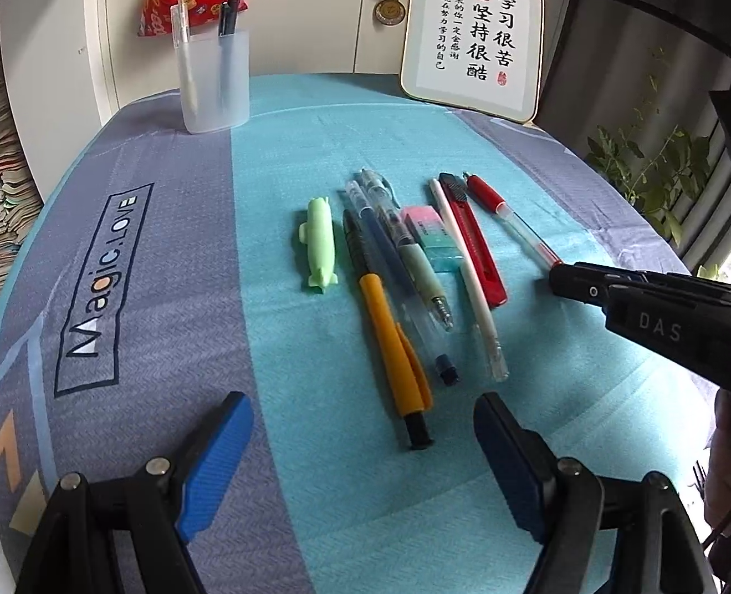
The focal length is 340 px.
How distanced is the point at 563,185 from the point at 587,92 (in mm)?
684

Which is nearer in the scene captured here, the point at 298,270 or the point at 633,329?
the point at 633,329

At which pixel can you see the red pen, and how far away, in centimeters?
(500, 206), 21.5 centimeters

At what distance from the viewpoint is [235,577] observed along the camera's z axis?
7.6 cm

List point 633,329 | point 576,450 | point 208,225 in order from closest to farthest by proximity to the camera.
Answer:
point 633,329 → point 576,450 → point 208,225

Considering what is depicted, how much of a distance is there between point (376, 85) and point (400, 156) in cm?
22.5

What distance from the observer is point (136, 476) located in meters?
0.063

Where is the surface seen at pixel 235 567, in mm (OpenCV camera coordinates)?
(-43, 87, 78)

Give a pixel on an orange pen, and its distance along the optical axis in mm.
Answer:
[389, 334], 138 mm

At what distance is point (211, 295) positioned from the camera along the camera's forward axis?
147 mm

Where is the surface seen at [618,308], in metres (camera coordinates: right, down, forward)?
(0.091, 0.003, 0.097)

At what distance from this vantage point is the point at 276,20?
0.483m

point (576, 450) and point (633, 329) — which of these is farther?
point (576, 450)

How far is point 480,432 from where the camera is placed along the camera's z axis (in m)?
0.103

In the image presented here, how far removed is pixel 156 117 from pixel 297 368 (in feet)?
1.175

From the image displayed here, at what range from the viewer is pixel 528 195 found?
0.250 metres

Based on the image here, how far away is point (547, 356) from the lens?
0.147 metres

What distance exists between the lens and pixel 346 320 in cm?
14.7

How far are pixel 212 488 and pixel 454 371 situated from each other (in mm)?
99
